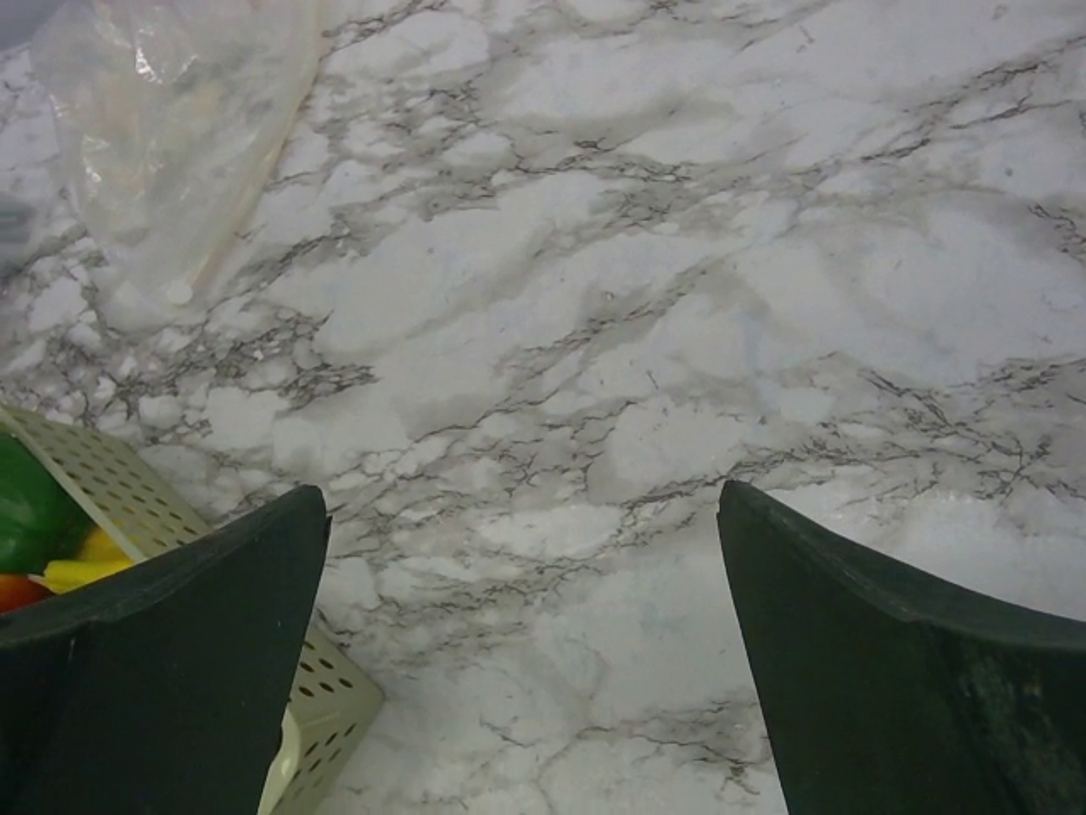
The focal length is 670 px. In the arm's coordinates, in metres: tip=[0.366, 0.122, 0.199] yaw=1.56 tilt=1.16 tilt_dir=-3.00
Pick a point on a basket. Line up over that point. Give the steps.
Basket: pixel (119, 491)
Where the gripper would land: (660, 548)
Error right in the picture ≈ -0.282 m
Error up in the picture ≈ 0.034 m
Picture right, in the arm's axes = (cos(yaw), sin(yaw)) = (cos(1.56), sin(1.56)) = (0.011, 1.000)
Picture up, in the arm's axes = (-sin(yaw), cos(yaw)) = (-1.000, 0.011)
Move = error right · picture right + error up · picture up = -0.282 · (0.011, 1.000) + 0.034 · (-1.000, 0.011) = (-0.037, -0.282) m
New position = tip + move = (0.366, 0.122) + (-0.037, -0.282) = (0.329, -0.160) m
Length of the move = √((-0.037)² + (-0.282)²) = 0.284 m
Lined up before the move (within 0.02 m)? 0.284 ≥ 0.02, so no
